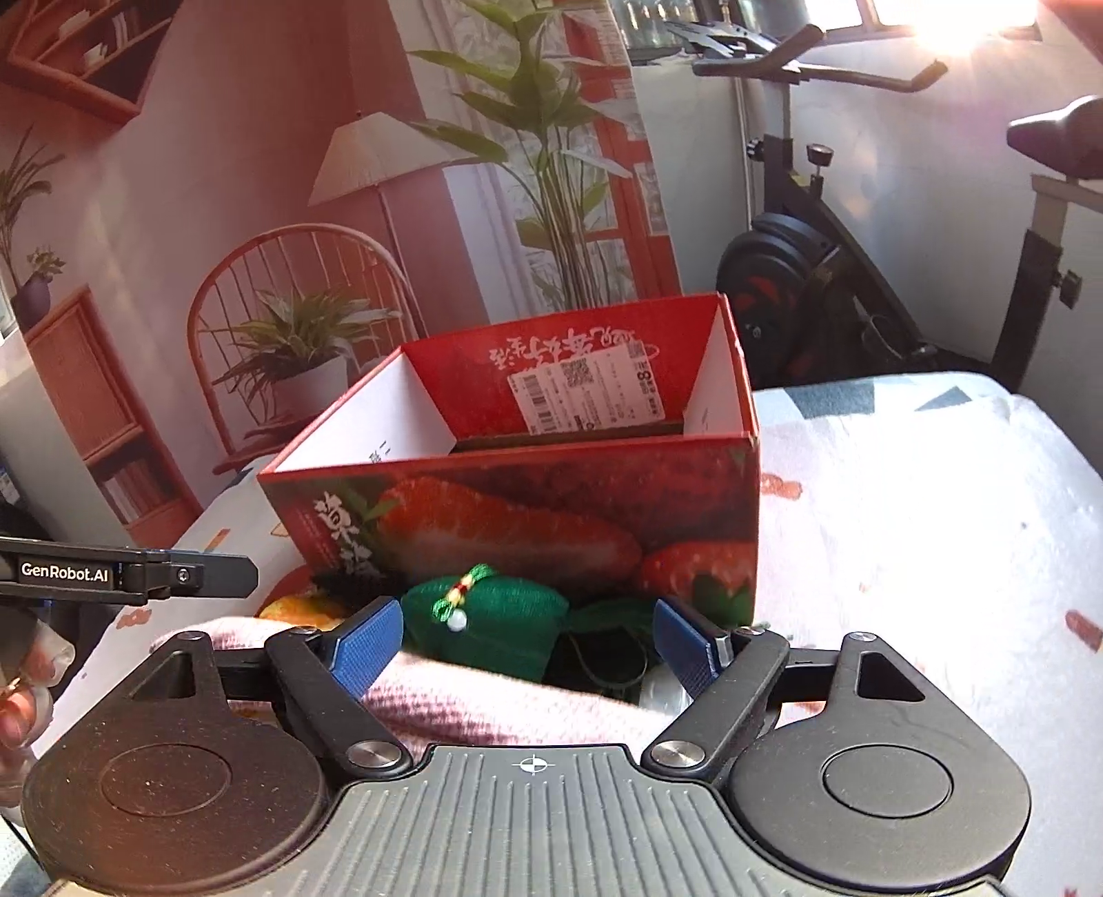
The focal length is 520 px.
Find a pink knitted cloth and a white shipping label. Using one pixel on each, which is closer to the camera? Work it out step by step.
Pink knitted cloth: pixel (419, 717), depth: about 16.3 cm
White shipping label: pixel (599, 390), depth: about 45.4 cm
Compare the depths: 16.3 < 45.4
Answer: pink knitted cloth
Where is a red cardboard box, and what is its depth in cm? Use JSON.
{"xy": [580, 452], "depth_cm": 23.2}
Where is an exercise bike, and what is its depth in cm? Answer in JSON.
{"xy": [817, 312], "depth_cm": 88.7}
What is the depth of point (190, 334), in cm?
73.3
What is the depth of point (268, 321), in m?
0.773
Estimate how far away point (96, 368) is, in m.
0.685
